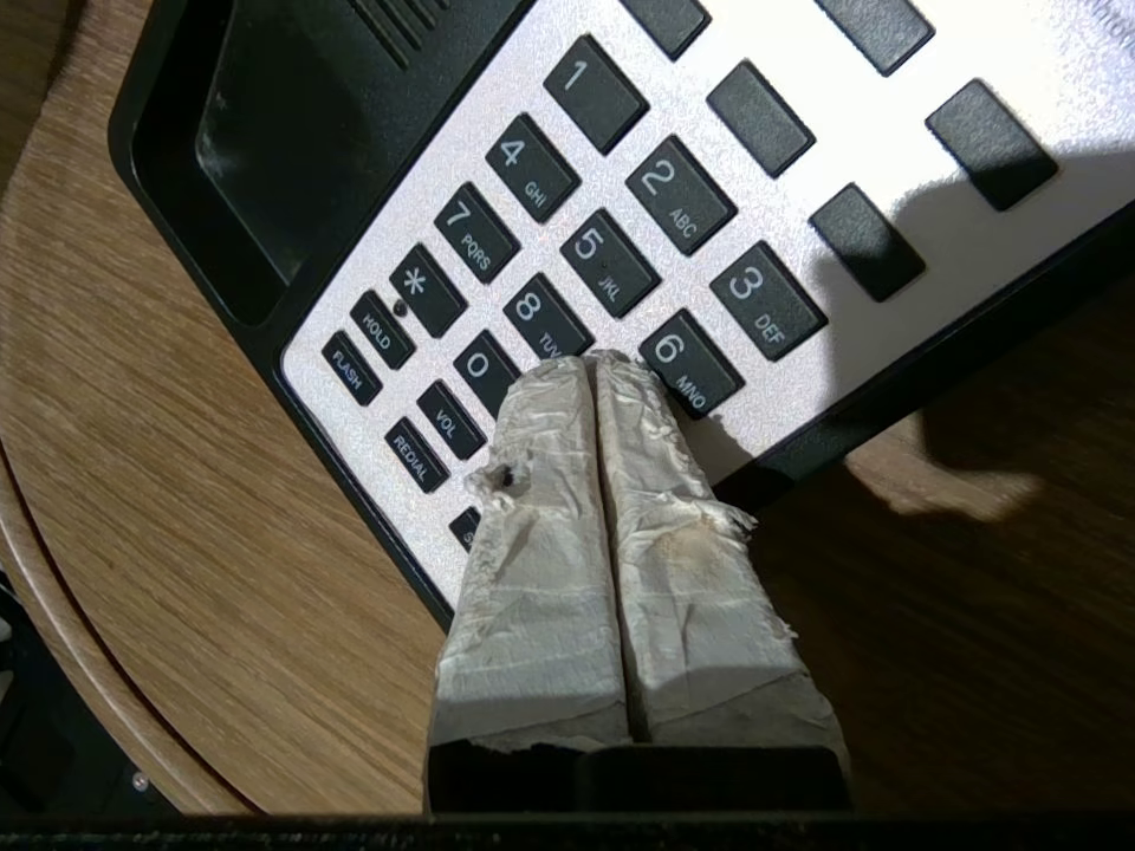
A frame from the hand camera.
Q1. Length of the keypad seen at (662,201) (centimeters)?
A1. approx. 1.4 centimeters

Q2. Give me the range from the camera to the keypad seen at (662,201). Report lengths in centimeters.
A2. approx. 10.7 centimeters

